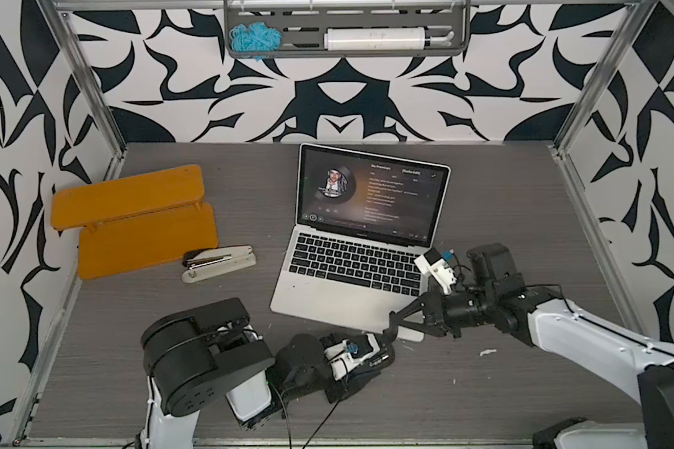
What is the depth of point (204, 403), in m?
0.483
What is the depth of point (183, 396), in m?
0.471
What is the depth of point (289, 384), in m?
0.707
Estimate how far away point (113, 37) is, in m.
1.024
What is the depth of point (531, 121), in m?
1.221
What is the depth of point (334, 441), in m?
0.792
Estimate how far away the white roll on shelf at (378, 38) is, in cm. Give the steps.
Opposite edges: (325, 38), (431, 38)
Real span ≈ 20.5 cm
Span in the image = 431 - 325 = 106 px
Focal length ≈ 470 px
Distance = focal length · real span / span in the image = 470 · 20.5 / 106 = 90.9 cm
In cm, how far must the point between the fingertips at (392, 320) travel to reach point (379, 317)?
10.5
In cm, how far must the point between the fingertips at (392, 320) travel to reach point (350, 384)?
12.9
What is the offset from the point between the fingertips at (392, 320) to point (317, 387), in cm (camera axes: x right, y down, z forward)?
-13.0, 10.0, -3.9
